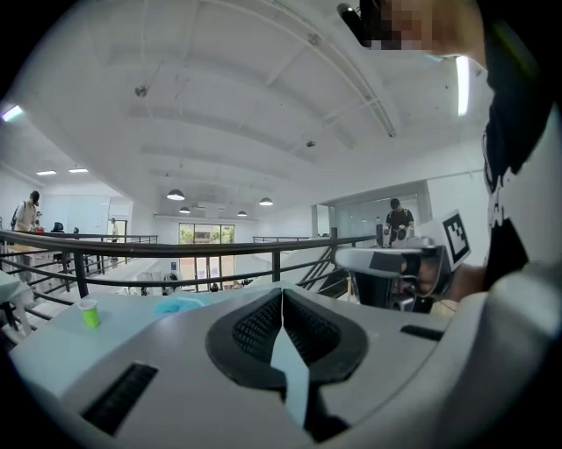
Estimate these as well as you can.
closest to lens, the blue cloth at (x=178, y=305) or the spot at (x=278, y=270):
the blue cloth at (x=178, y=305)
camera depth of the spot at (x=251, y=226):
21.5 ft
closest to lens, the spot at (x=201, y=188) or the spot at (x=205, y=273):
the spot at (x=201, y=188)
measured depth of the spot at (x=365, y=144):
10.3 ft
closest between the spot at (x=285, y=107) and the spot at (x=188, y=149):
the spot at (x=285, y=107)
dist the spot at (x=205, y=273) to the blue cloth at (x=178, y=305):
28.6 ft
